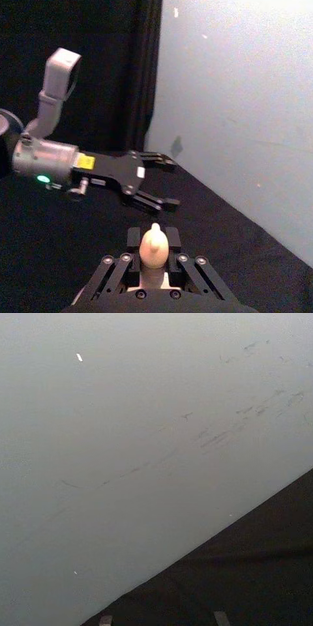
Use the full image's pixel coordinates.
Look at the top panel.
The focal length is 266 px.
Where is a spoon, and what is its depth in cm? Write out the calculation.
Location: (153, 246)
Endpoints: (140, 246), (169, 246)
Span in pixels = 169 − 140 = 29 px
Actual span ≈ 1.5 cm
Depth = focal length × actual span ÷ span in pixels = 266 × 1.5 ÷ 29 = 13.8 cm
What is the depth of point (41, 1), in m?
0.80
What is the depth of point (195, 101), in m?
0.74
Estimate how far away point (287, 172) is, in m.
0.48
